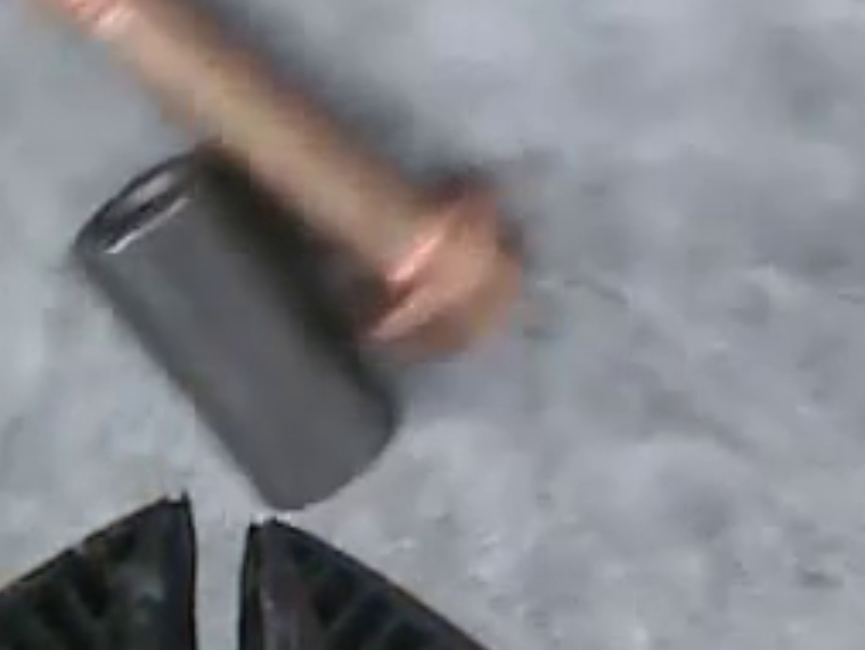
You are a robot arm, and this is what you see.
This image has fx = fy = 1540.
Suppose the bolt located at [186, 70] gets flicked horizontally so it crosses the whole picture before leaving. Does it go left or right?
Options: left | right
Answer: right
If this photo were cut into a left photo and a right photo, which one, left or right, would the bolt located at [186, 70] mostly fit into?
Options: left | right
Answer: left
